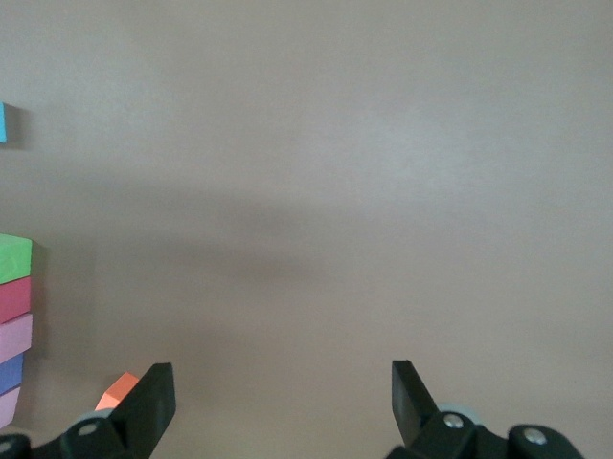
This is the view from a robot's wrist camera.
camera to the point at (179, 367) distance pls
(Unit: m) 0.605
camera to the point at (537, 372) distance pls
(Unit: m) 0.553
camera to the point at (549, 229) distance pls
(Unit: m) 0.520
